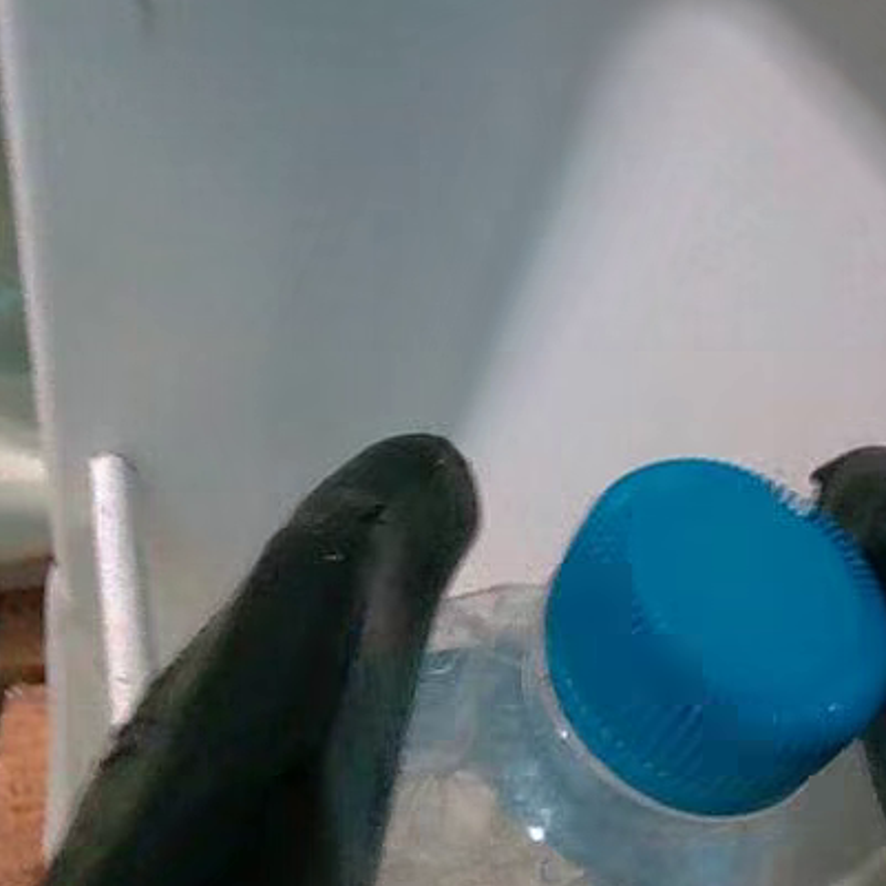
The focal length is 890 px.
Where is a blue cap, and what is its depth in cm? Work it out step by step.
Location: (721, 635)
Edges: (575, 539), (849, 741)
Size in pixels = sqrt((849 - 575)^2 + (741 - 539)^2) = 340 px
Physical size: about 2.9 cm
Depth = focal length * physical size / size in pixels = 890 * 2.9 / 340 = 7.6 cm
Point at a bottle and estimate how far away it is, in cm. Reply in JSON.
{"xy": [608, 816], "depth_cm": 9.2}
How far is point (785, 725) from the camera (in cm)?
7.2
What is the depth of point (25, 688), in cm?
35.8
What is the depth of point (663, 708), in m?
0.073
